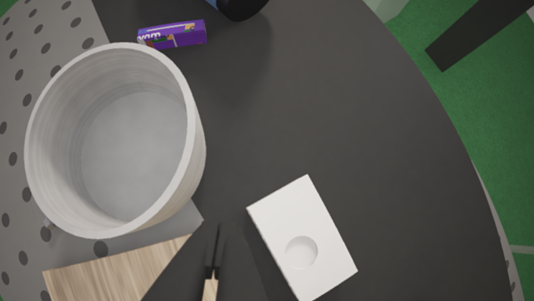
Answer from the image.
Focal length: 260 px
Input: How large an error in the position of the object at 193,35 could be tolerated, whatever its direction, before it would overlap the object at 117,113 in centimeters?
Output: 4
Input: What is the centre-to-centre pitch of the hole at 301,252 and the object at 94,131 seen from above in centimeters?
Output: 15
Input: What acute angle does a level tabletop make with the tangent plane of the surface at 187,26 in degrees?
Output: 0
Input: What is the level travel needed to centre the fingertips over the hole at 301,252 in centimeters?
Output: 6
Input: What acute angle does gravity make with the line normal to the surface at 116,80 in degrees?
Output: 87
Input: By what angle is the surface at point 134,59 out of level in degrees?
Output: 89
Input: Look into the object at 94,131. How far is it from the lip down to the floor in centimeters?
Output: 7
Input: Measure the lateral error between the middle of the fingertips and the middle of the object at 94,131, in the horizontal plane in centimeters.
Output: 10
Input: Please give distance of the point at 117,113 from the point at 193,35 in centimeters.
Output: 10
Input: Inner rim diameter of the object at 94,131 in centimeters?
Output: 12
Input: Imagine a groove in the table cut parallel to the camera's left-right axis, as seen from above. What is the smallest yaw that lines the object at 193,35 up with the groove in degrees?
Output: 6
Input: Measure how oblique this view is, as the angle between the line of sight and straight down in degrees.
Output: 14
